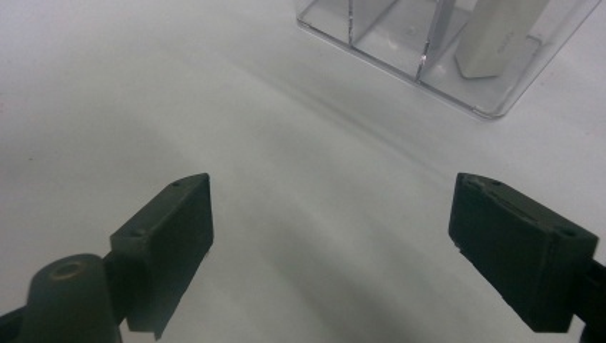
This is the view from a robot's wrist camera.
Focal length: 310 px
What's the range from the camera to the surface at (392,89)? Approximately 6.3 inches.
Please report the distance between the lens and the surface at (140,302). Approximately 2.5 inches.
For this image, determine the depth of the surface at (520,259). Approximately 2.7 inches.
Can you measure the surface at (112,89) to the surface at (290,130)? Approximately 4.6 inches.
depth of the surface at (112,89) Approximately 7.4 inches.
